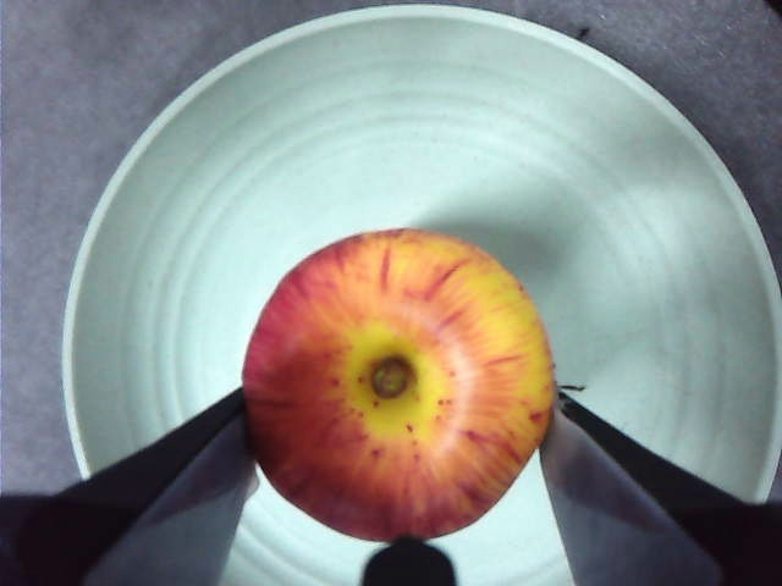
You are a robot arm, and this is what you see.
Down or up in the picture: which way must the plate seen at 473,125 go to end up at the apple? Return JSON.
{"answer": "down"}

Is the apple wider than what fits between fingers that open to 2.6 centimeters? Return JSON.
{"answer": true}

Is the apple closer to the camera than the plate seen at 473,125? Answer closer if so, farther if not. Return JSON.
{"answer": "closer"}

